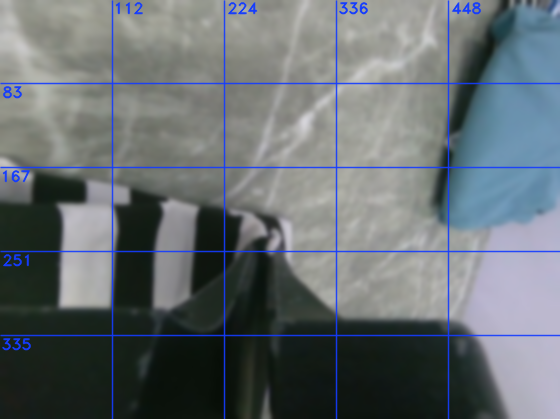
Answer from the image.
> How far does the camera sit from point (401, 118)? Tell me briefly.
Depth: 28.5 centimetres.
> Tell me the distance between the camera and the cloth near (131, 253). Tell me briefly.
17.1 centimetres.
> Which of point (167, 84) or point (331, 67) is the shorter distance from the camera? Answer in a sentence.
Point (167, 84) is in front.
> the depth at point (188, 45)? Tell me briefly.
About 17.0 centimetres.
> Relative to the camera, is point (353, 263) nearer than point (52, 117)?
Nope.
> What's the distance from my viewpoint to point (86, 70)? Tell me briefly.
About 14.9 centimetres from the camera.
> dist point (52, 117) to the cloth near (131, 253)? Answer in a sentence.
I get 7.1 centimetres.
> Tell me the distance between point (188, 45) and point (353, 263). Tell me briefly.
22.1 centimetres or so.
